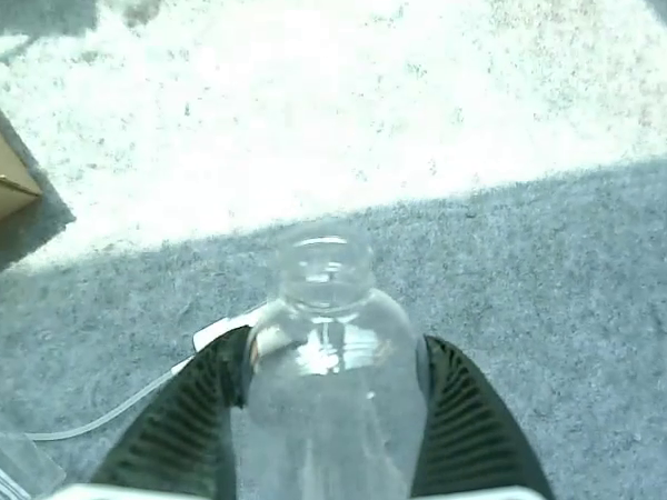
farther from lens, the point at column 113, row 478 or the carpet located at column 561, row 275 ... The carpet located at column 561, row 275.
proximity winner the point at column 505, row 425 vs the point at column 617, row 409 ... The point at column 505, row 425.
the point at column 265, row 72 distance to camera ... 9.8 inches.
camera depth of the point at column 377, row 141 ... 10.0 inches.
